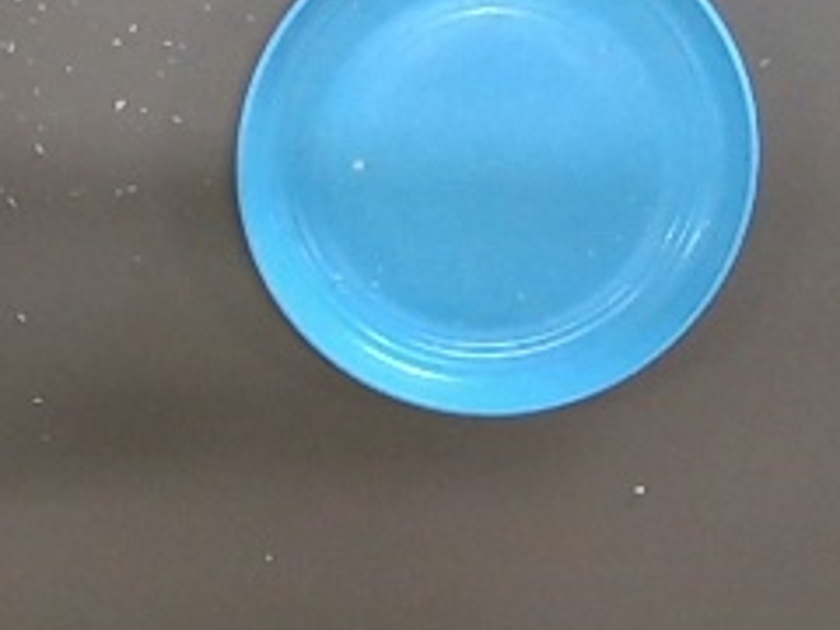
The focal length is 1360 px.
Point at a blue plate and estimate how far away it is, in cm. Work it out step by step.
Pixel: (498, 134)
Opposite edges: (263, 276), (733, 42)
Span in the image = sqrt((733 - 263)^2 + (276 - 42)^2) = 525 px
Physical span: about 19.8 cm
Depth = focal length * physical span / span in the image = 1360 * 19.8 / 525 = 51.3 cm
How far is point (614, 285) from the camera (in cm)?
54.1
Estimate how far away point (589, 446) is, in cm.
57.2
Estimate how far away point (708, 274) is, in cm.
52.8
